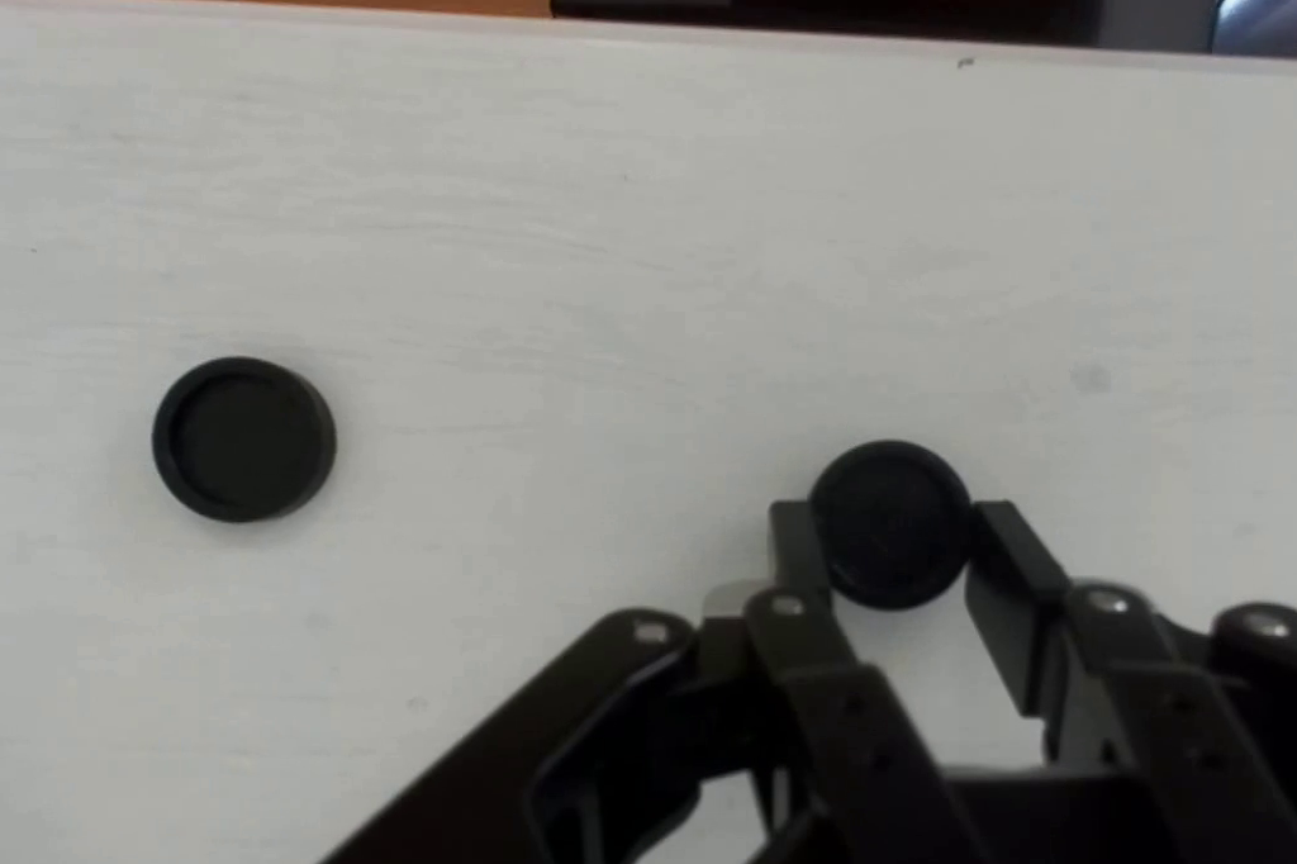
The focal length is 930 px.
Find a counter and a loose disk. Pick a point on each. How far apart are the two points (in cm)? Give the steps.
Counter: pixel (549, 305), depth ≈ 18.5 cm
Loose disk: pixel (243, 441), depth ≈ 17.7 cm
Gap across the image ≈ 6.2 cm
Depth gap = 18.5 − 17.7 = 0.8 cm
Straight-line distance = √(gap across the image² + depth gap²) = √(6.2² + 0.8²) = 6.3 cm
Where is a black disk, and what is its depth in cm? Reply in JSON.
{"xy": [892, 518], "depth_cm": 17.4}
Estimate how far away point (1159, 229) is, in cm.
19.1
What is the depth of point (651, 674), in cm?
11.0
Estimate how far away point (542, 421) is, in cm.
18.4
